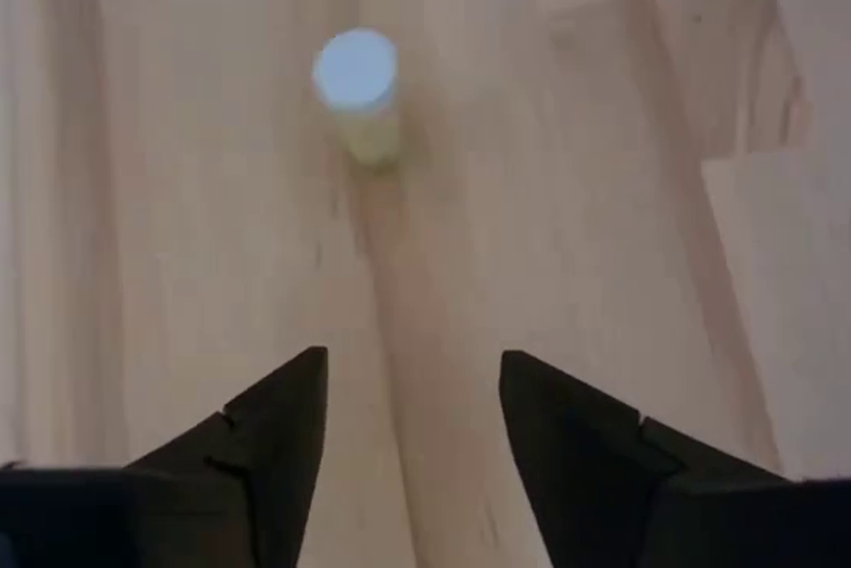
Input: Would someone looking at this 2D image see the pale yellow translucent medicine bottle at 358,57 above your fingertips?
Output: yes
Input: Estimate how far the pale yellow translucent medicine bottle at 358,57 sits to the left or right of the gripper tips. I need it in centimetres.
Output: left 1.7 centimetres
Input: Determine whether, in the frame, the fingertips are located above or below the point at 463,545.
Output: above
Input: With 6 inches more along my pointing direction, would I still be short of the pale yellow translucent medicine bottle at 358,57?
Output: no
